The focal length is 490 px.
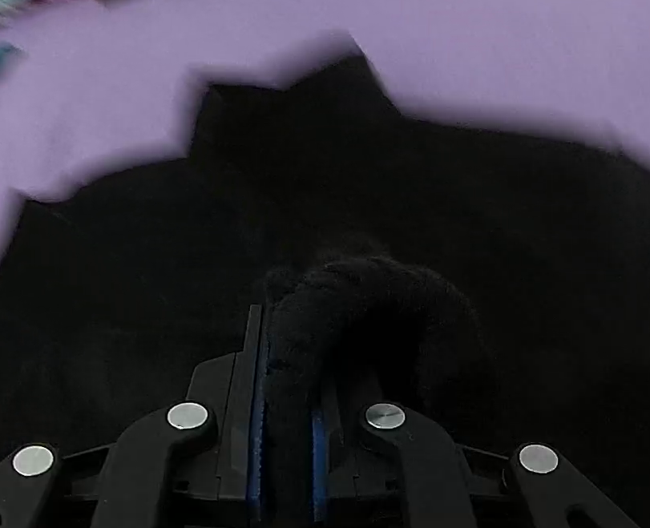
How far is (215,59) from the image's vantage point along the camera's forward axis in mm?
496

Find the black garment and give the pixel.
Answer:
(451, 276)

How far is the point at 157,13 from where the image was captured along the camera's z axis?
2.050ft

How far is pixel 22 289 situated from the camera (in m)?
0.370

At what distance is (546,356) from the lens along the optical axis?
0.701ft

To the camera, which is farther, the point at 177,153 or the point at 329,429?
the point at 177,153

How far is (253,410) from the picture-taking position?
0.084 metres

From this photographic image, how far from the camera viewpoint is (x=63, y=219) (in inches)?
16.03

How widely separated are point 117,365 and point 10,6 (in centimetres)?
107.4

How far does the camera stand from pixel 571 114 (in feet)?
0.991

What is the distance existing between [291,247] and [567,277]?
0.165 metres

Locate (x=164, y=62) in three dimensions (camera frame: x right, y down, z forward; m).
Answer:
(-0.191, -0.240, 0.534)

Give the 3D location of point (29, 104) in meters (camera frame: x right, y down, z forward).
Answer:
(-0.462, -0.241, 0.642)

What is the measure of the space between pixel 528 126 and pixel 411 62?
13.7 cm

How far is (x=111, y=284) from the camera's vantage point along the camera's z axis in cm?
34.7

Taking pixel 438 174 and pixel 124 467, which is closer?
pixel 124 467

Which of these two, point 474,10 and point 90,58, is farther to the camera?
point 90,58

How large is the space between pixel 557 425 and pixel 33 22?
3.863 ft
